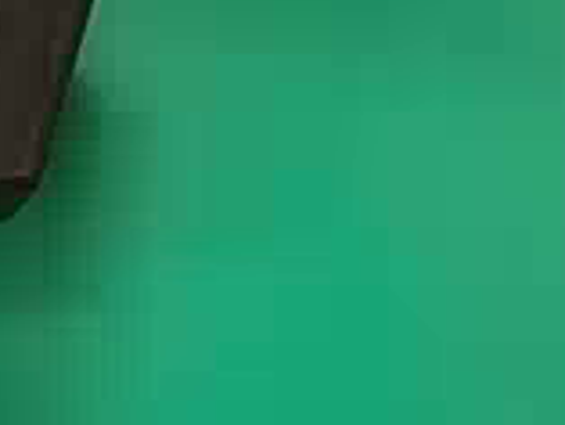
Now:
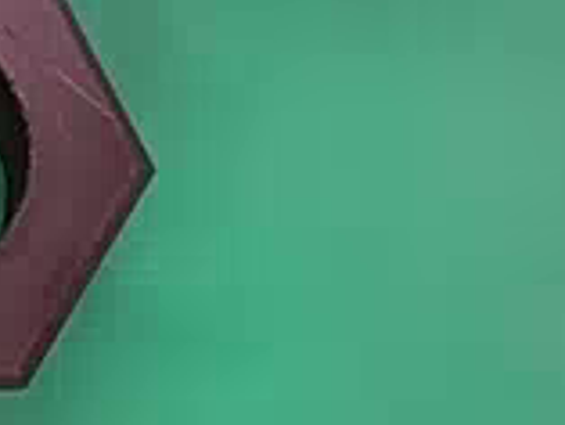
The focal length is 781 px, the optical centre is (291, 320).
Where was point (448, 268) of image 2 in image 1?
out of view
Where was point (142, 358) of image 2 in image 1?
[284, 359]
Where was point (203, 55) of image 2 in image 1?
[309, 53]
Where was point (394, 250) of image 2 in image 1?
[526, 224]
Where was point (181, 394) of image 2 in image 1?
[327, 392]
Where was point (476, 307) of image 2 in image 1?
out of view
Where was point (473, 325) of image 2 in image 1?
out of view
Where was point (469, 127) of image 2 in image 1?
out of view
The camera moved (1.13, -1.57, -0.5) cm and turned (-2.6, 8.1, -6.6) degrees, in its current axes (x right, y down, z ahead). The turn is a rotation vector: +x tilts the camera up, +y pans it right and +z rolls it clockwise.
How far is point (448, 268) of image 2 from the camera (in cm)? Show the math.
Same point in image 1: out of view, so can't triangulate
Estimated depth ≈ 34.6 cm
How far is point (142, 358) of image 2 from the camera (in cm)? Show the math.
Same point in image 1: (284, 359)
Lens distortion: small
Without the rotation = (284, 359) rotated by (2.6, -8.1, 6.6) degrees = (171, 316)
Parallax in y = 316 - 358 = -42 px
Pixels from centre = 316 - 320 = -4 px
Depth = (focal length * move down - pixels from centre * move ahead) / parallax = (781 * (-1.57) - (-4) * (-0.5)) / (-42) = (-1226.17 - 2) / (-42) = -1228.17 / (-42) = 29.2 cm
